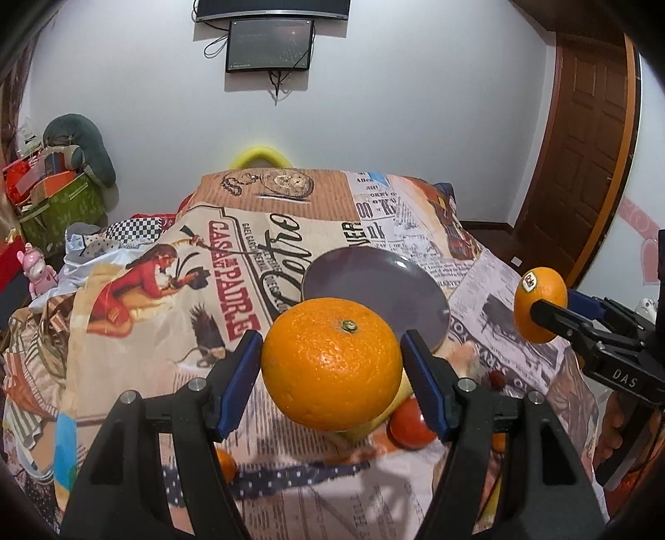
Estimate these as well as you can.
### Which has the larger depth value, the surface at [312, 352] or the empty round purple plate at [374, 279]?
the empty round purple plate at [374, 279]

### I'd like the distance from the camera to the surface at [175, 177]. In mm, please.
1127 mm

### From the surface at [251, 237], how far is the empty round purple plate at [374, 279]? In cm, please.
22.0 cm

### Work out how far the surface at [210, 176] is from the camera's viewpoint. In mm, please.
601 mm

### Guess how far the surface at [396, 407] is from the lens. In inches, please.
7.6 in

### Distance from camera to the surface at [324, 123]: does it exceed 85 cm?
yes

